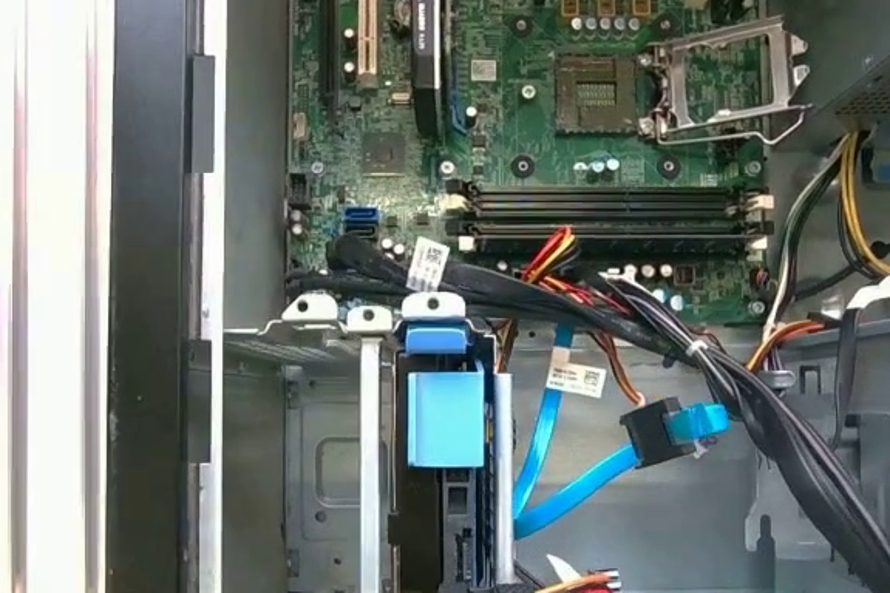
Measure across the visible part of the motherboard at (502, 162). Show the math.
Physical size ≈ 24.3 cm
Edge pixels: (289, 162), (764, 162)
Apparent size = 764 − 289 = 475 px
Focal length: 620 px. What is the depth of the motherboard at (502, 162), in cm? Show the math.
Depth = focal length × physical size ÷ apparent size = 620 × 24.3 ÷ 475 = 31.7 cm
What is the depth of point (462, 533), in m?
0.172
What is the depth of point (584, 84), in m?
0.314
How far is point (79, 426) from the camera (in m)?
0.329
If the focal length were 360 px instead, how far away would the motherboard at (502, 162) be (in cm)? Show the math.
Depth = focal length × physical size ÷ apparent size = 360 × 24.3 ÷ 475 = 18.4 cm
